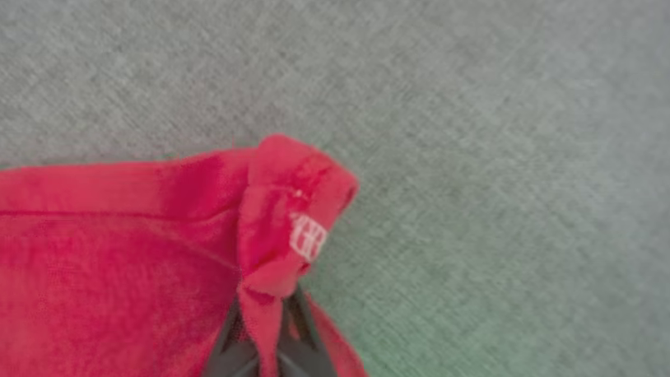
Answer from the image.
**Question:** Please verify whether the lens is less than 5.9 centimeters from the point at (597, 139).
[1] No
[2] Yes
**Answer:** 1

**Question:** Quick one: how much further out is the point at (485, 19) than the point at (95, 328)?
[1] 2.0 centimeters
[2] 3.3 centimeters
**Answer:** 2

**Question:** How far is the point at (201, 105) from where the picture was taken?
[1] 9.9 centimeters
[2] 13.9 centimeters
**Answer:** 1

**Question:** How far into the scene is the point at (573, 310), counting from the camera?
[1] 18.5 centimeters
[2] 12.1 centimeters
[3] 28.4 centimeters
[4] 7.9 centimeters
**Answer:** 2

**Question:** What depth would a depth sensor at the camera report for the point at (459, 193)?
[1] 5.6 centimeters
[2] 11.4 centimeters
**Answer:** 2

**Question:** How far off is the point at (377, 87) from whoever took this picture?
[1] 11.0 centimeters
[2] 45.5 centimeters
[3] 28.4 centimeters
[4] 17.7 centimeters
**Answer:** 1

